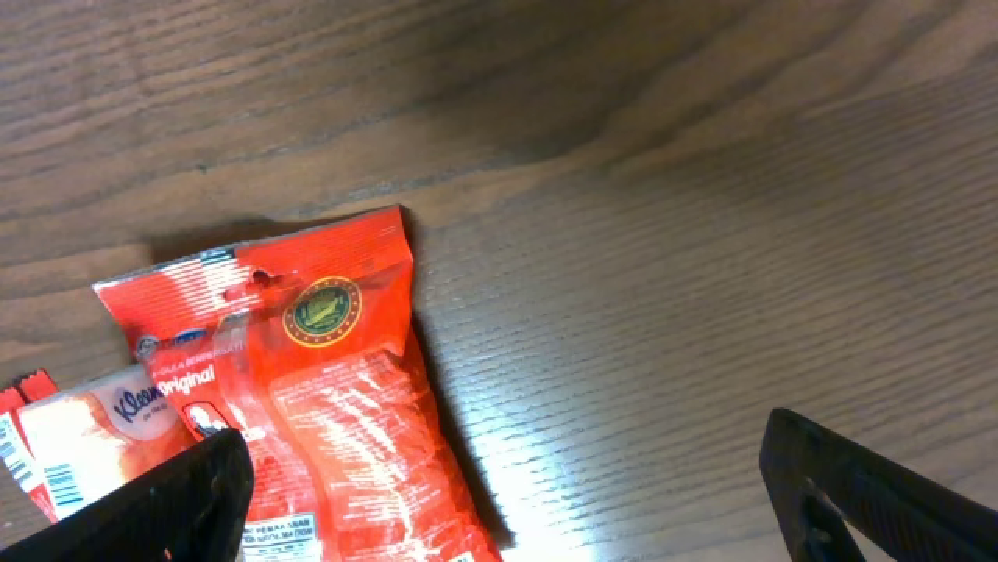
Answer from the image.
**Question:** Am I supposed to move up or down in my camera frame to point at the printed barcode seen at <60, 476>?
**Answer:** down

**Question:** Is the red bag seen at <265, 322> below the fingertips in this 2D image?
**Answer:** no

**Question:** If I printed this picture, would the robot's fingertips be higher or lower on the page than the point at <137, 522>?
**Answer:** higher

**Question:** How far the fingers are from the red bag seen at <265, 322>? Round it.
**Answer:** around 12 centimetres

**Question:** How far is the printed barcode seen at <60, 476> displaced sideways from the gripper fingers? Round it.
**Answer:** left: 14 centimetres

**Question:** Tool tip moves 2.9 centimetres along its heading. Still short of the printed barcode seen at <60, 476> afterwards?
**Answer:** yes

